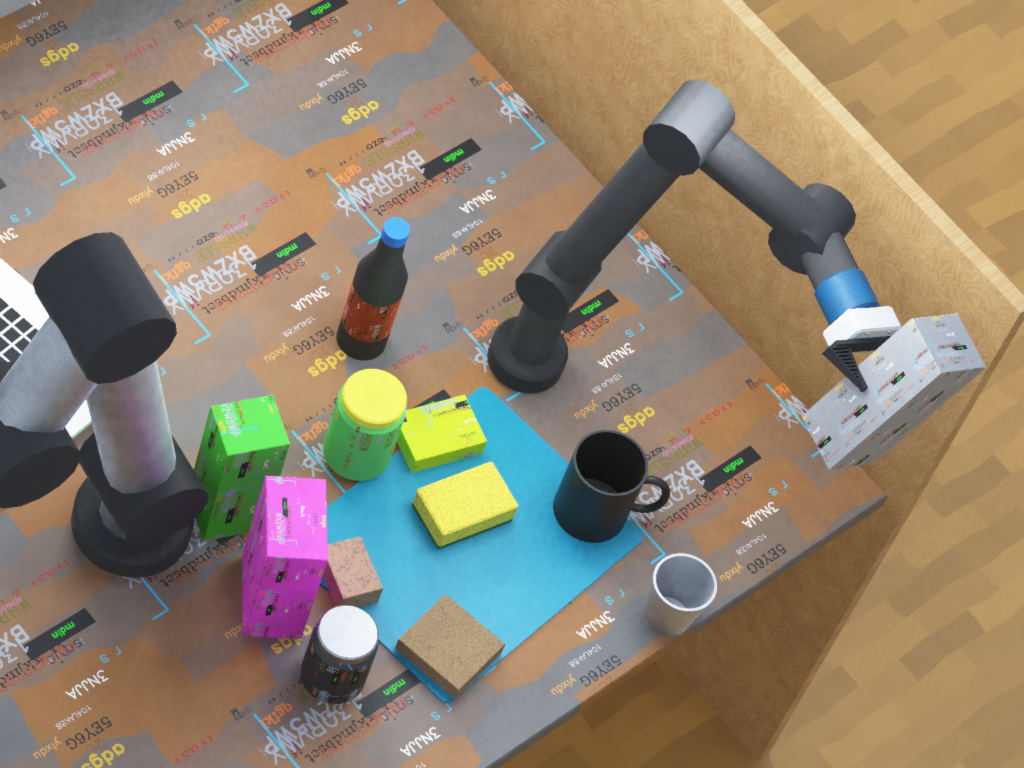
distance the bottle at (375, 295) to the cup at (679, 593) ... 1.6 feet
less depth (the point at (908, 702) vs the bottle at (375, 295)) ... The bottle at (375, 295)
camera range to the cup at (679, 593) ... 14.0 feet
